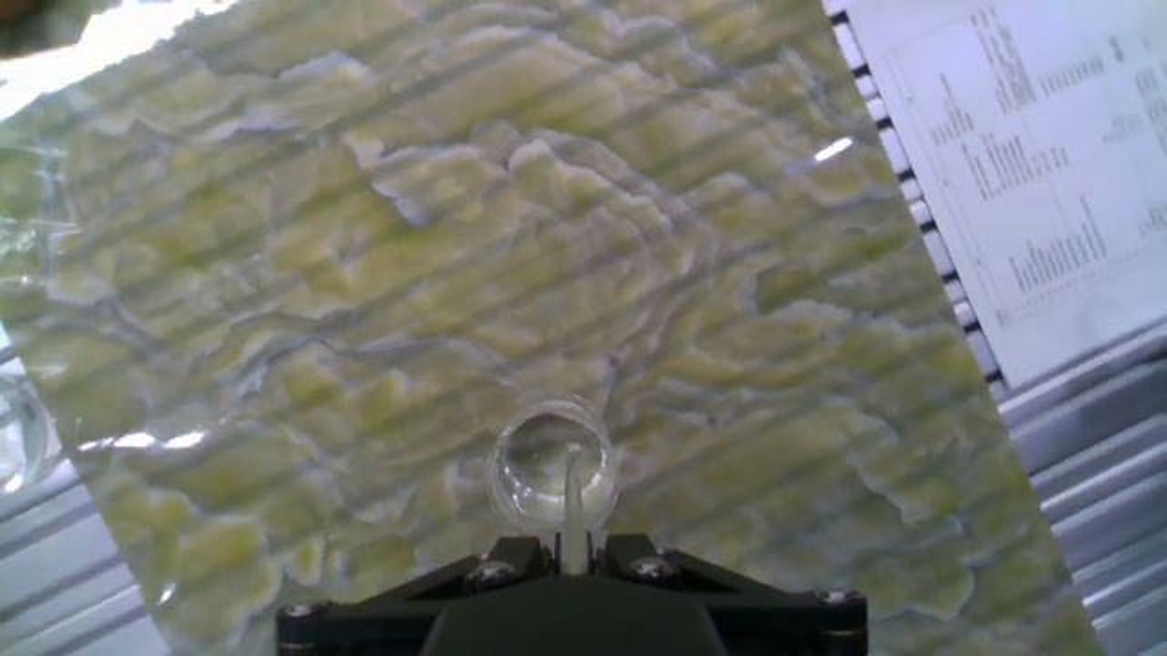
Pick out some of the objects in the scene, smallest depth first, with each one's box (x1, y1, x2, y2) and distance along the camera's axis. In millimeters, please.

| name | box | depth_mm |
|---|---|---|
| clear plastic cup | [487, 394, 618, 534] | 564 |
| green marbled sheet | [0, 0, 1101, 656] | 564 |
| clear plastic cup | [0, 375, 57, 494] | 566 |
| white printed paper | [848, 0, 1167, 386] | 575 |

